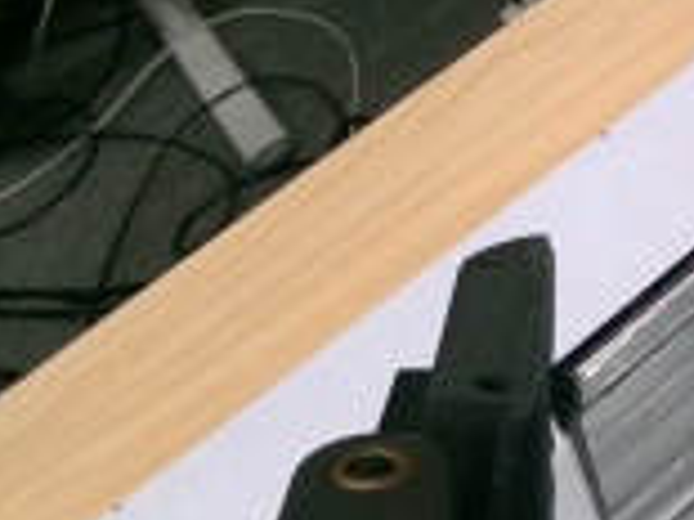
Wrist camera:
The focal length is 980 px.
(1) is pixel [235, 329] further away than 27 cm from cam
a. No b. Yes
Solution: b
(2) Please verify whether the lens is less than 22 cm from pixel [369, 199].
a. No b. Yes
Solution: a
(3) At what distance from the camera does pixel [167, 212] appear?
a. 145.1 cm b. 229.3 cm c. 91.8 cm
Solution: a
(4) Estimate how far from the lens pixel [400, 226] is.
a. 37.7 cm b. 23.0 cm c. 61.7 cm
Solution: a
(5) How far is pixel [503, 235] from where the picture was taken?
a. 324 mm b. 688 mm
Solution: a
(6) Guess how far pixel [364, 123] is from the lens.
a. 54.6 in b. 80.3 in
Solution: a
